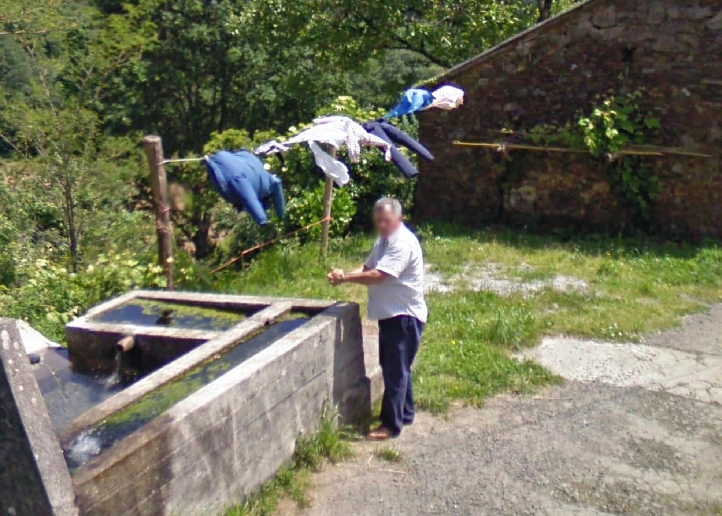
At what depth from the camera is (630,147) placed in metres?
11.9

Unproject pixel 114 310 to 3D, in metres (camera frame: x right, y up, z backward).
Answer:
(-1.92, -0.41, -6.97)

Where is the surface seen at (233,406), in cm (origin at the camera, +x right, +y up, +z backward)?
(-68, -79, -475)

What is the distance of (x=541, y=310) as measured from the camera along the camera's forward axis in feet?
29.5

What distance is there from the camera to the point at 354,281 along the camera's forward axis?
5.70 metres

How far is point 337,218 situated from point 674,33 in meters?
4.99

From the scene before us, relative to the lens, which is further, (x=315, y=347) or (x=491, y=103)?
(x=491, y=103)

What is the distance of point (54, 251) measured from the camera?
1148cm

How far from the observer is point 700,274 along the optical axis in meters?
10.2

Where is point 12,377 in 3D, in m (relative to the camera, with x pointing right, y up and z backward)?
(-1.43, -0.49, -3.67)

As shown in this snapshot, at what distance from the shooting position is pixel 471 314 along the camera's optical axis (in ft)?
28.5

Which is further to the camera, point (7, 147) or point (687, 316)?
point (7, 147)

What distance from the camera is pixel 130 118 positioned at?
22205 millimetres

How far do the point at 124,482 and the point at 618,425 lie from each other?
3715mm

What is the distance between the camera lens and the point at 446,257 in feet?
36.9

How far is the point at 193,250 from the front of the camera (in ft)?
50.2

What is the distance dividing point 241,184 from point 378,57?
1123 cm

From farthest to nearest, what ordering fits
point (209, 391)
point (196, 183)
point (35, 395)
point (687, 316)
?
point (196, 183) → point (687, 316) → point (209, 391) → point (35, 395)

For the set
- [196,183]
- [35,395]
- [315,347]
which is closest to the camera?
[35,395]

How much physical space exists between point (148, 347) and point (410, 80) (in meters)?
14.3

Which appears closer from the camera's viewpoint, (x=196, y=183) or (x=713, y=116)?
(x=713, y=116)

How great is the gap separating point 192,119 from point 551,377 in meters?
17.9

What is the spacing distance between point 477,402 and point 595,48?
7094 mm
